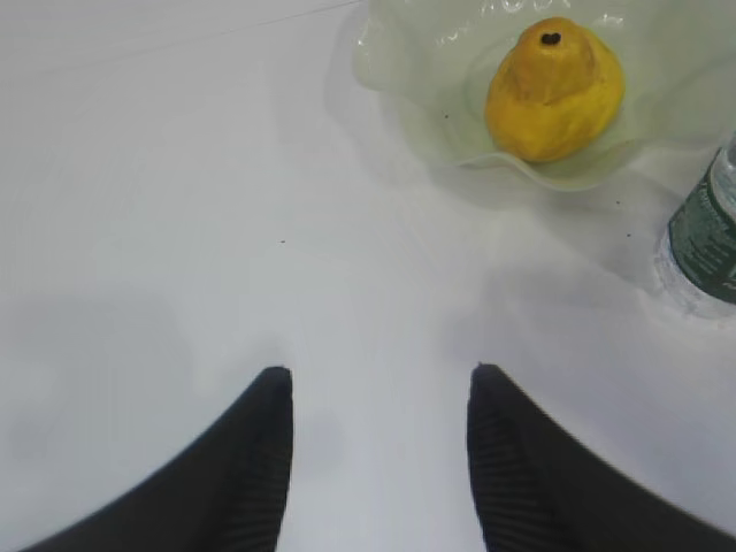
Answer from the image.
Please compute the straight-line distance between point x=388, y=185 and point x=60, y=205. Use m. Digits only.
0.222
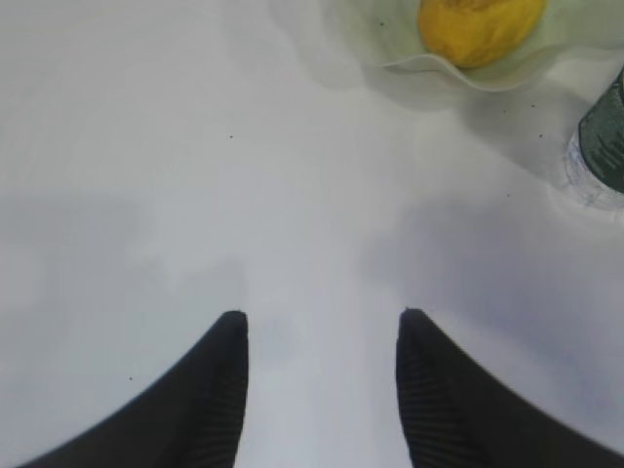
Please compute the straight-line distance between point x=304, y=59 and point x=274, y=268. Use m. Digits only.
0.153
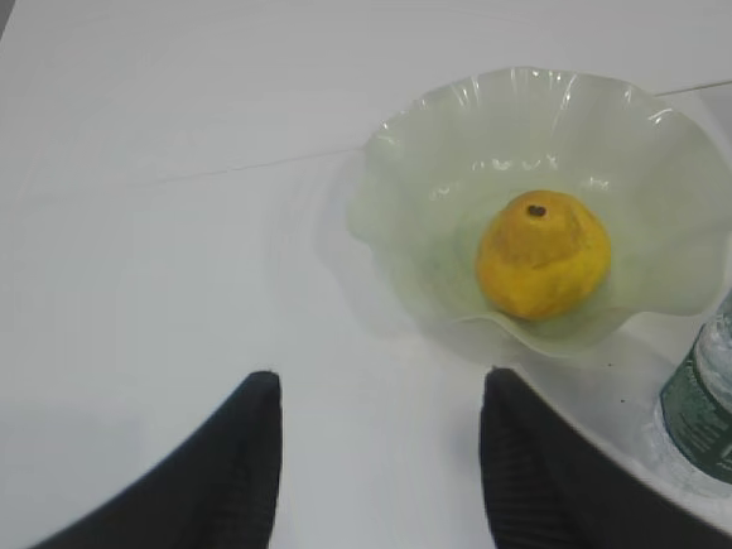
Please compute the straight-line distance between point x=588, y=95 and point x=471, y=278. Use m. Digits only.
0.148
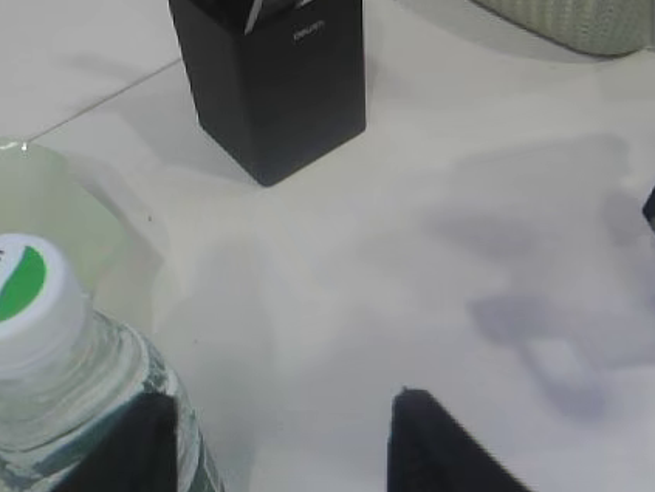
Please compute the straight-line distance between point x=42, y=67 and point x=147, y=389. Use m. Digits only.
0.372
